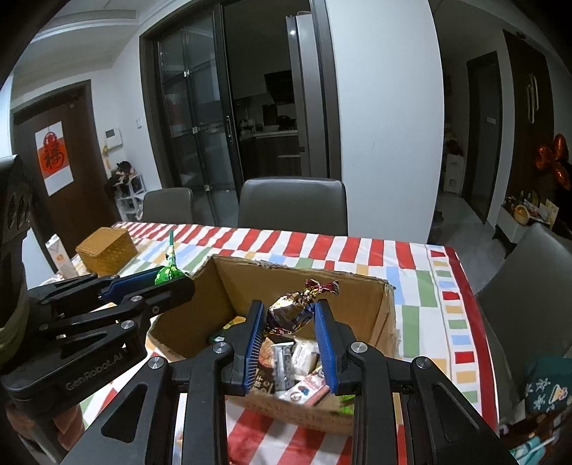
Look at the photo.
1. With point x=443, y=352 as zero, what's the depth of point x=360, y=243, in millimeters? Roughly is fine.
Approximately 283 mm
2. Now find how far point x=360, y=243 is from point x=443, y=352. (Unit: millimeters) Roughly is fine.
Approximately 342 mm
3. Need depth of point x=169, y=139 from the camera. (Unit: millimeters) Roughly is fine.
Approximately 1576 mm
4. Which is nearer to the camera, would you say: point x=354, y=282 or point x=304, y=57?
Point x=354, y=282
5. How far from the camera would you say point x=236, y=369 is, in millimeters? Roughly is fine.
Approximately 69 mm
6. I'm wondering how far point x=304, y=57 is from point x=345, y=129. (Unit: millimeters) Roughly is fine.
Approximately 610 mm
